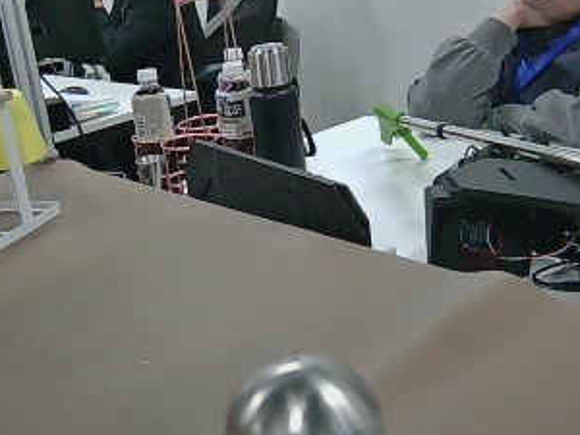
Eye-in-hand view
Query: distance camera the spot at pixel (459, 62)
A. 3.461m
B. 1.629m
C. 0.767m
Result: B
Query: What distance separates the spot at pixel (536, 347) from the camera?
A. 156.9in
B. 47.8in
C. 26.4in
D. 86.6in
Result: C
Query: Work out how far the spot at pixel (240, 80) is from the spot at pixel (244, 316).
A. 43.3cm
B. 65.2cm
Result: B
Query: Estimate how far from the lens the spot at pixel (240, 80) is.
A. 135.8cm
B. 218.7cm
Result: A
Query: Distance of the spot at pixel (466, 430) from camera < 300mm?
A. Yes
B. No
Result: B
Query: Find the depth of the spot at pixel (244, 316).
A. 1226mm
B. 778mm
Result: B
